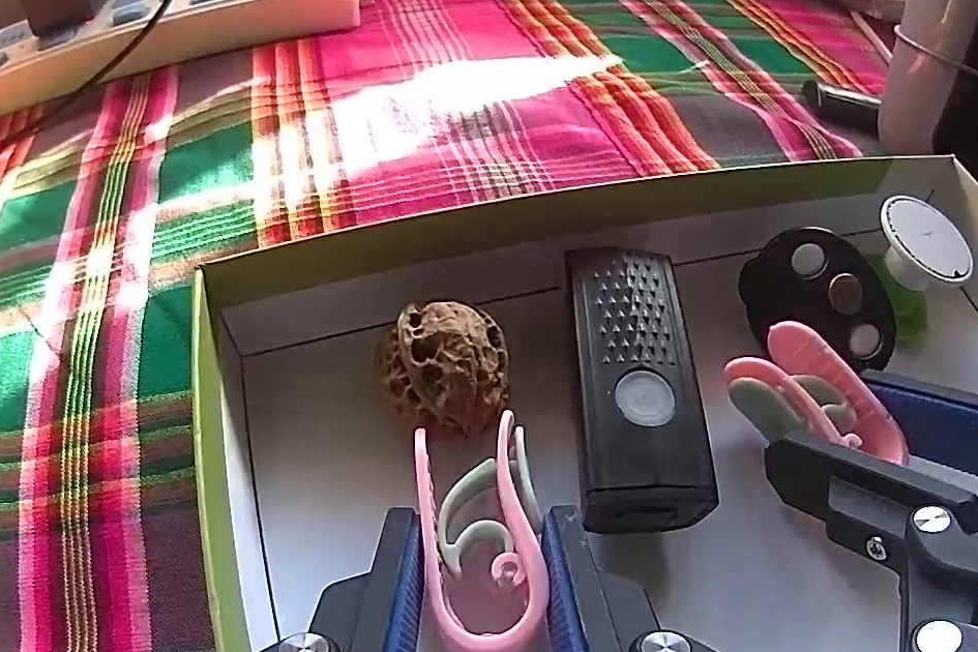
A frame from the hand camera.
### Relative to the camera, where is the black remote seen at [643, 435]? Axes are x right, y down, z forward; units are cm.
3.3, 1.4, 12.4

### Where would the walnut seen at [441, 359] be in the camera's coordinate system (x right, y down, z forward)? Give x, y, z in cm.
-0.8, -0.1, 13.0

